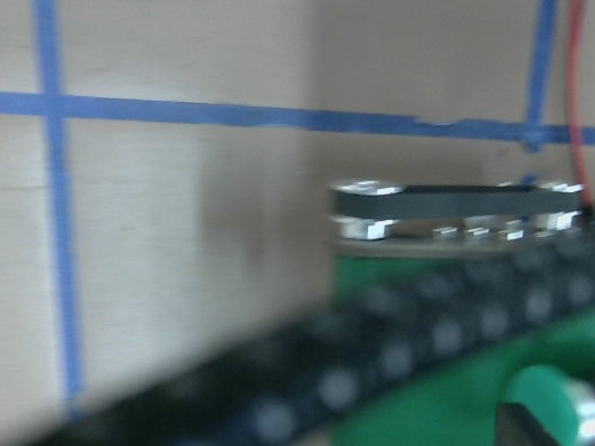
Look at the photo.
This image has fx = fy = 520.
point x=532, y=335 depth from viewpoint: 0.21 metres
point x=317, y=193 depth from viewpoint: 0.27 metres
point x=349, y=91 depth from viewpoint: 0.26 metres
point x=131, y=43 depth from viewpoint: 0.24 metres
point x=584, y=34 depth from viewpoint: 0.27 metres
point x=444, y=268 depth from viewpoint: 0.20 metres
